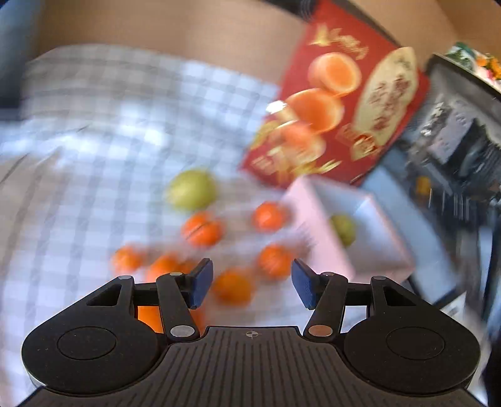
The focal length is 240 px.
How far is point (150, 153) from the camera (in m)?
0.330
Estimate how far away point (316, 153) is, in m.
0.390
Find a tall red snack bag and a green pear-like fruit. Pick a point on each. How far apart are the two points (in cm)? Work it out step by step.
Tall red snack bag: at (352, 89), depth ~ 32.1 cm
Green pear-like fruit: at (193, 190), depth ~ 28.6 cm
Gap across the image ~ 28.9 cm
Depth gap = 32.1 - 28.6 = 3.5 cm
Straight-line distance = sqrt(gap across the image**2 + depth gap**2) = sqrt(28.9**2 + 3.5**2) = 29.1 cm
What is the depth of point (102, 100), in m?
0.279
